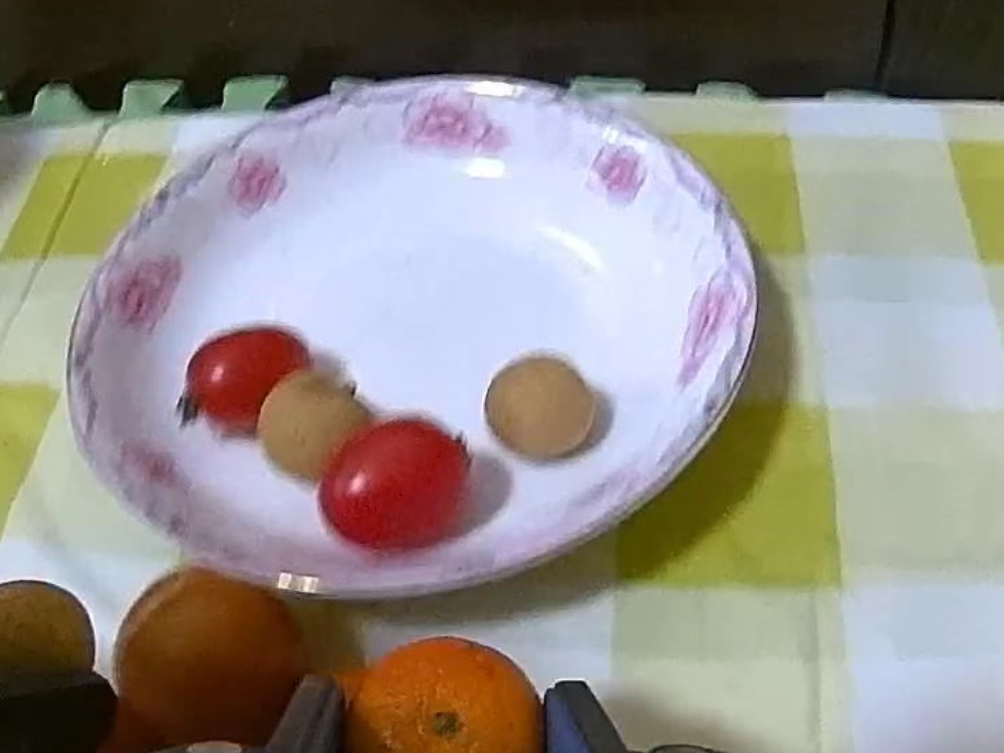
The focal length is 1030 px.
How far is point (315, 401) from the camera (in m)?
0.249
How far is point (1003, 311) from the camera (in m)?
0.271
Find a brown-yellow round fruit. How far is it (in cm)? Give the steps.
Pixel: (544, 408)
Edge pixels: (502, 369), (580, 447)
Apparent span = √((580 - 502)² + (447 - 369)²) = 110 px
Actual span ≈ 2.7 cm
Distance = focal length × actual span / apparent span = 1030 × 2.7 / 110 = 25.3 cm
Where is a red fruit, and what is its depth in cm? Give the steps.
Pixel: (392, 488)
Edge pixels: (327, 469), (463, 497)
Apparent span = √((463 - 327)² + (497 - 469)²) = 139 px
Actual span ≈ 3.2 cm
Distance = focal length × actual span / apparent span = 1030 × 3.2 / 139 = 23.7 cm
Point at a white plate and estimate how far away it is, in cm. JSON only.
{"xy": [444, 228], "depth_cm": 31.2}
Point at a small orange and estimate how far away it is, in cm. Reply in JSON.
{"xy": [444, 724], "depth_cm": 13.6}
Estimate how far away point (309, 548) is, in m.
0.241
